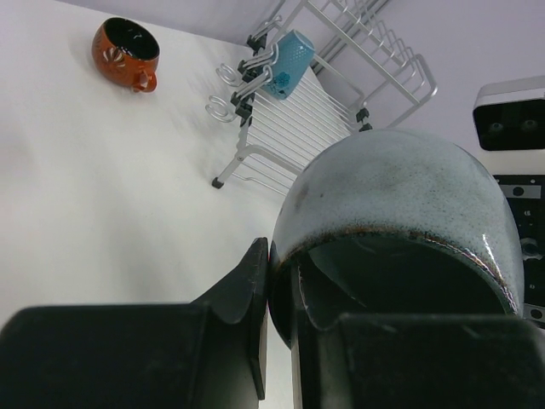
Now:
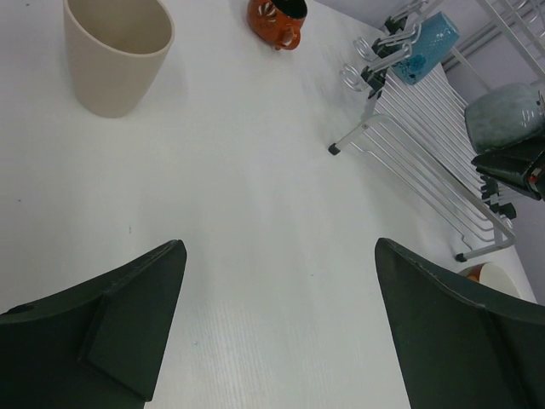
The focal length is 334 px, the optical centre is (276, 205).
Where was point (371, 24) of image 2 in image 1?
[236, 42]
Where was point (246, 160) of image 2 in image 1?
[122, 222]
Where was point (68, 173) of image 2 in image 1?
out of view
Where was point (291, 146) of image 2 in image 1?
[171, 193]
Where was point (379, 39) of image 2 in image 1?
[243, 61]
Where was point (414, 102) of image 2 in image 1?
[291, 113]
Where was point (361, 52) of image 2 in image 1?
[226, 79]
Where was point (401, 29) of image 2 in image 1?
[262, 48]
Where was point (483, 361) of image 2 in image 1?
on the gripper
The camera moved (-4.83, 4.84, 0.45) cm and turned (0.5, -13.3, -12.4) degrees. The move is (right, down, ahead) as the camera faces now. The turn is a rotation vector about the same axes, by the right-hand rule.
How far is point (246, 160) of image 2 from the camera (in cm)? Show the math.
Match in image 1: (122, 222)
Lens distortion: small
With the camera's turn undone = (122, 222) rotated by (-0.5, 13.3, 12.4) degrees = (207, 201)
Disparity in y = 201 − 160 = 41 px
Pixels from centre = 201 − 205 = -4 px
Depth = (focal length × move down − pixels from centre × move ahead) / disparity = (334 × 4.84 − (-4) × 0.45) / 41 = (1616.56 − (-1.8)) / 41 = 1618.36 / 41 = 39.5 cm
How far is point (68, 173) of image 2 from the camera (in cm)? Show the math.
Match in image 1: out of view, so can't triangulate
Estimated depth ≈ 28.9 cm
